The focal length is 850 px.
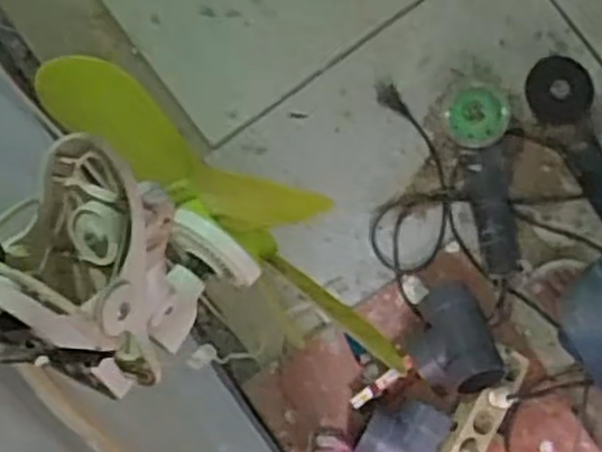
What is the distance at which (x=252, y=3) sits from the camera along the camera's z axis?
1352 millimetres

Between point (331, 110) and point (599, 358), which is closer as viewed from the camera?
point (599, 358)

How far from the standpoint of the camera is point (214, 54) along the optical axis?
1.36m

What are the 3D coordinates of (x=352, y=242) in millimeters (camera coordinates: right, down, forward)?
(79, 26, 1305)

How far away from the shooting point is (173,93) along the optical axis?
4.386ft

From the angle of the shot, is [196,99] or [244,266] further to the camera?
[196,99]

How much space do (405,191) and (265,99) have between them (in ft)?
0.88

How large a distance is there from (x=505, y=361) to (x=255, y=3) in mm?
665

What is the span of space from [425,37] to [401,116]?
136 mm

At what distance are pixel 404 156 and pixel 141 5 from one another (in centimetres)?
45.4

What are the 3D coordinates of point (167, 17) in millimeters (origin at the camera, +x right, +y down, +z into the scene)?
(-200, -314, 1332)

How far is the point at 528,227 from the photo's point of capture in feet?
4.29

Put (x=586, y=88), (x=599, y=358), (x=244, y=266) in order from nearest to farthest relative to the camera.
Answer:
1. (x=244, y=266)
2. (x=599, y=358)
3. (x=586, y=88)

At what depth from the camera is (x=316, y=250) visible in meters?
1.30

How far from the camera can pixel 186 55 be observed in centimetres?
134.8

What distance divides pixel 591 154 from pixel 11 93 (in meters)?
0.80

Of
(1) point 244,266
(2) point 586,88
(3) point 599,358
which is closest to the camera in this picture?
(1) point 244,266

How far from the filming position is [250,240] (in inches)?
22.38

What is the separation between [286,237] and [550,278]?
0.41 metres

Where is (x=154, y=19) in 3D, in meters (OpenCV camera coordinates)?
(-0.220, -0.311, 1.334)

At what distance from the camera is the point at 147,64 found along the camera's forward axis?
133.8 cm

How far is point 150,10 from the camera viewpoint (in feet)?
4.36

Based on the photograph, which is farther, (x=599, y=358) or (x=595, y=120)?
(x=595, y=120)
